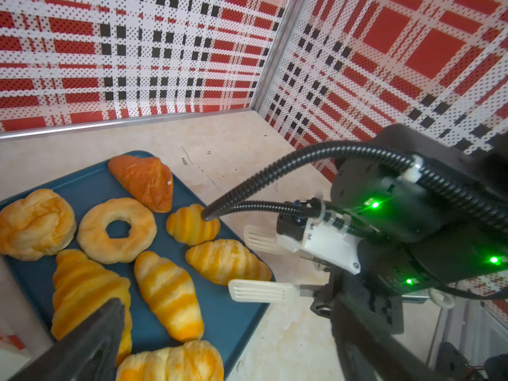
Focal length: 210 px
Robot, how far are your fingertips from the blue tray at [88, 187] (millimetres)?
378 mm.

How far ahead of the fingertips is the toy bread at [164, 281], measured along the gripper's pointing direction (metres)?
0.142 m forward.

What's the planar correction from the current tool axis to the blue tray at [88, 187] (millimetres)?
You'd move 241 mm left and 80 mm down.

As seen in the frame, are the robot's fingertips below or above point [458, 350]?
In the frame, the robot's fingertips are above point [458, 350].

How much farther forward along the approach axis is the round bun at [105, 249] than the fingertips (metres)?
0.167 m from the fingertips.

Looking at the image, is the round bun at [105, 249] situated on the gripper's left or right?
For the round bun at [105, 249], it's left.

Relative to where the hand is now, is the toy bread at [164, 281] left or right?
The toy bread at [164, 281]? left.

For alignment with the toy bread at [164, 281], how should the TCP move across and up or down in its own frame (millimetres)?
The alignment correction needed for the toy bread at [164, 281] in the gripper frame is 81 mm left and 142 mm down.

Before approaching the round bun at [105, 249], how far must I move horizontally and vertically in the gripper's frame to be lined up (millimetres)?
Move the gripper 164 mm left and 114 mm down.

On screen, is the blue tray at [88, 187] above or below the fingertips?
The blue tray at [88, 187] appears above the fingertips in the photo.

